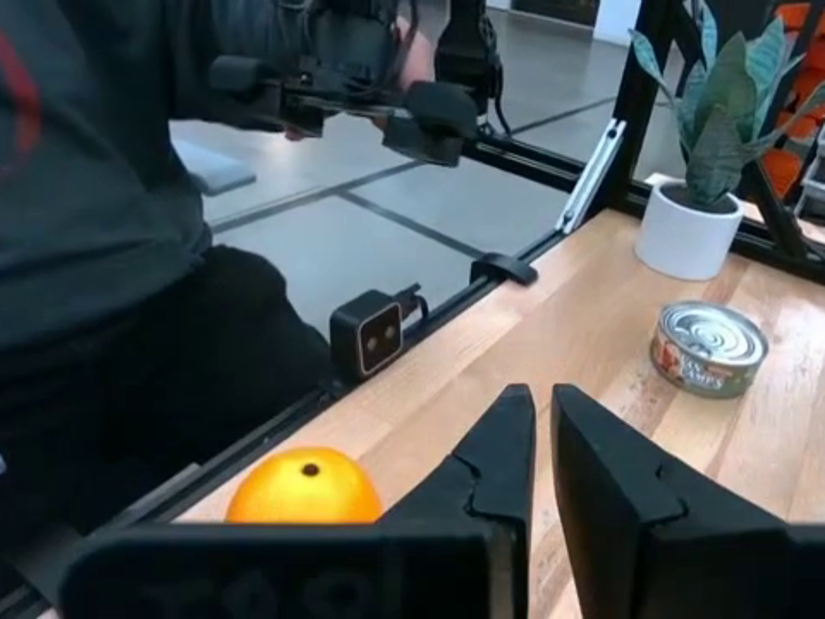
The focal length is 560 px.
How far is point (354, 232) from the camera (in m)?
2.269
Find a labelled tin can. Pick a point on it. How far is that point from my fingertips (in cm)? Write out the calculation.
Where the fingertips would meet: pixel (538, 408), depth ≈ 10.9 cm
Labelled tin can: pixel (710, 346), depth ≈ 42.4 cm
Forward = object depth − fingertip depth = 42.4 − 10.9 = 31.5 cm
Right of the fingertips ≈ 16.3 cm
Down from the fingertips ≈ 0.7 cm
Straight-line distance = √(forward² + right² + down²) = √(31.5² + 16.3² + 0.7²) = 35.5 cm
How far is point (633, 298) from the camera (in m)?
0.534
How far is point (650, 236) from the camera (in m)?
0.581
